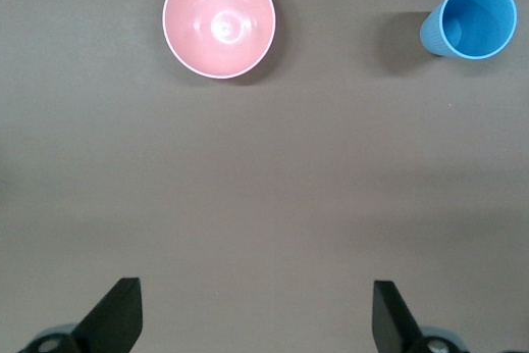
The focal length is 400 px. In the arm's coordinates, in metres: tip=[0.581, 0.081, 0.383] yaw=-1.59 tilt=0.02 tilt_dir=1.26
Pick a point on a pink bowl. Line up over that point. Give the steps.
Pink bowl: pixel (219, 20)
Going straight down, the gripper lands at: (281, 158)
Gap right in the image ≈ -0.078 m
Gap up in the image ≈ 0.183 m
Image right, in the arm's axes = (cos(yaw), sin(yaw)) = (cos(-1.59), sin(-1.59)) = (-0.019, -1.000)
Image up, in the arm's axes = (-sin(yaw), cos(yaw)) = (1.000, -0.019)
Move = gap right * image right + gap up * image up = -0.078 * (-0.019, -1.000) + 0.183 * (1.000, -0.019) = (0.184, 0.075) m
New position = tip + move = (0.581, 0.081) + (0.184, 0.075) = (0.765, 0.156) m
Length of the move = sqrt(0.184^2 + 0.075^2) = 0.199 m
Lined up before moving (within 0.02 m)? 0.199 >= 0.02, so no
